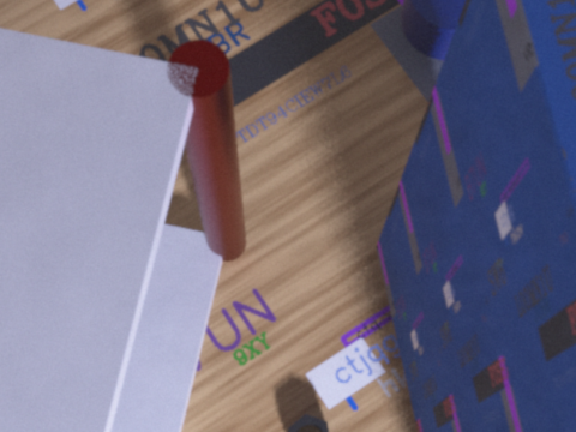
Not the pixel distance, the real one: how far is point <241, 5> from point <204, 177>?
Around 0.196 m.
What's the depth of point <137, 179> in this frame?
Around 0.336 m.
Ranking point <562, 337> and point <204, 177> by distance from the camera, which comes out farther?
Point <204, 177>.
Is point <153, 142> further away from the camera than point <241, 5>? Reply YES or NO.
NO.
Depth of point <198, 233> from the viewer?
Around 0.545 m.
please estimate depth for point <154, 280>
Around 0.538 m.
